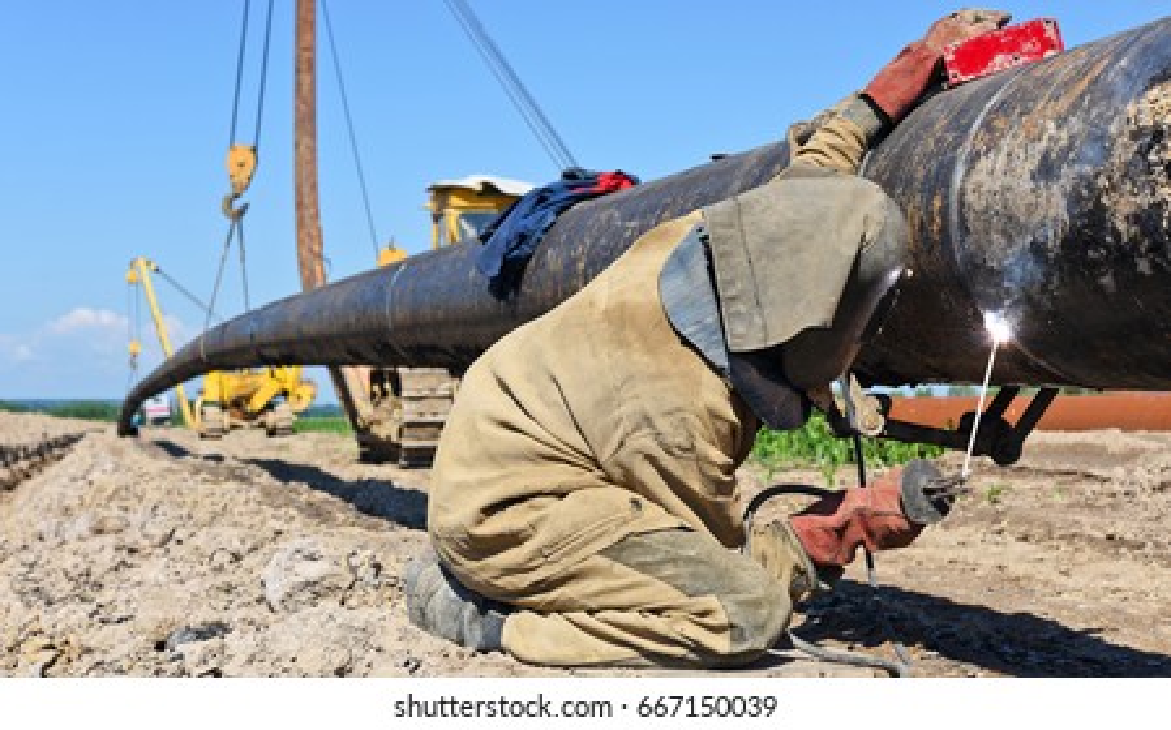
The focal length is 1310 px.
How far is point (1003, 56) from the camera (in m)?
3.219
